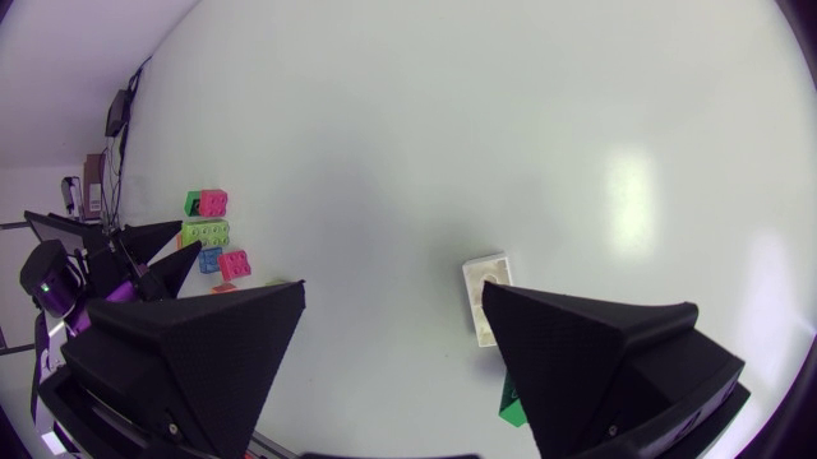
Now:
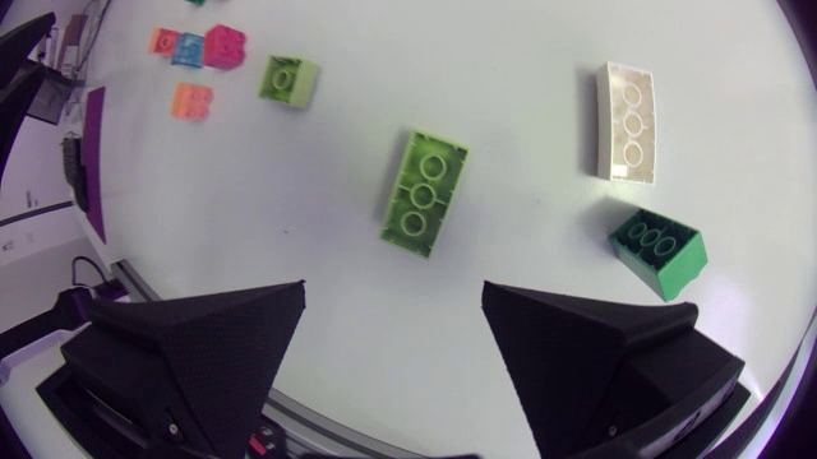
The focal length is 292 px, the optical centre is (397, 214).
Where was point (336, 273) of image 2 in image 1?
[346, 401]
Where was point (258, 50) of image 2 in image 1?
[256, 265]
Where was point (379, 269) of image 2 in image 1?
[368, 399]
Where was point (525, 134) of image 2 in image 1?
[426, 318]
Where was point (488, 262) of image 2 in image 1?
[427, 391]
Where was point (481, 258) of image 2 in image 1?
[423, 390]
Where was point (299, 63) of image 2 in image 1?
hidden
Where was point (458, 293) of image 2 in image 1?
[417, 409]
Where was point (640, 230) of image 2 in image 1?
hidden
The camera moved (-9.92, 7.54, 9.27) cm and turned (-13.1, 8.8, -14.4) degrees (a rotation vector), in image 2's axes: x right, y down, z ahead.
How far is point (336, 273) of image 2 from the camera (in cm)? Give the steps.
In image 1: (346, 401)
Lens distortion: too large to triangulate
Depth by eye ≈ 20.2 cm
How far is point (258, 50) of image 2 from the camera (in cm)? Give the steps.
In image 1: (256, 265)
Lens distortion: too large to triangulate
Depth by eye ≈ 18.6 cm
